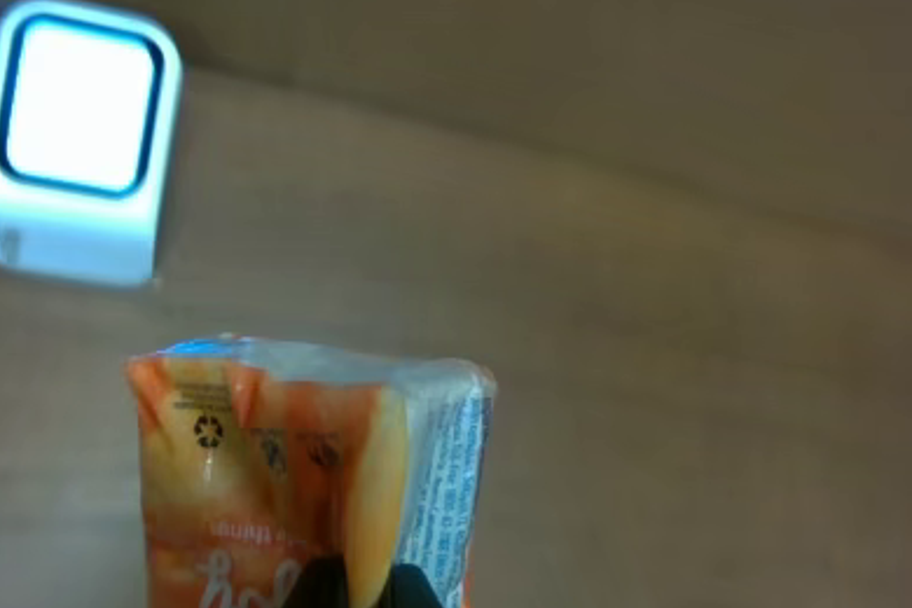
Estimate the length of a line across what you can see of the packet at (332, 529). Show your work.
Physical size ~ 4.5 cm
Endpoints: (146, 544), (470, 518)
Size in pixels = sqrt((470 - 146)**2 + (544 - 518)**2) = 325 px
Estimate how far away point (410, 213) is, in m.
0.488
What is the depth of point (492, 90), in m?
0.484
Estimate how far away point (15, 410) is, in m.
0.393
